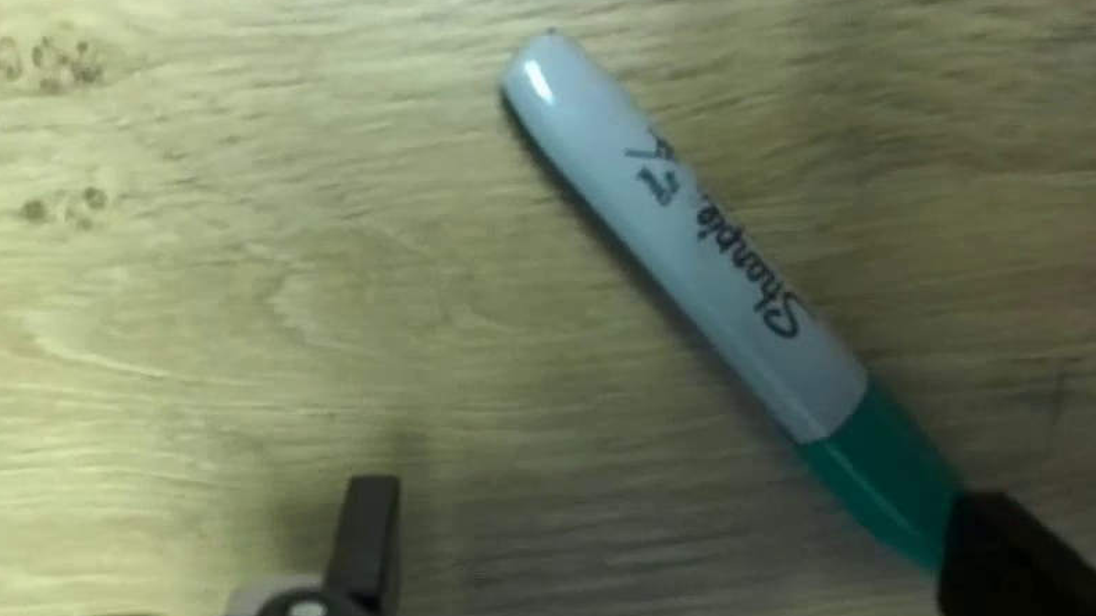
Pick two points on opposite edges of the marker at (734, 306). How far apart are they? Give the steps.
Real span ≈ 1.7 cm
Edges: (702, 335), (777, 269)
Span in pixels = √((777 - 702)² + (335 - 269)²) = 100 px
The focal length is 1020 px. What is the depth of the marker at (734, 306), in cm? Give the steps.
Depth = focal length · real span / span in pixels = 1020 · 1.7 / 100 = 17.3 cm
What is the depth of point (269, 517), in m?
0.22
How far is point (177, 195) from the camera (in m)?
0.19
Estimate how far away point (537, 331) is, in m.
0.20
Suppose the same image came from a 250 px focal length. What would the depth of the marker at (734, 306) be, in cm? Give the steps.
Depth = focal length · real span / span in pixels = 250 · 1.7 / 100 = 4.2 cm
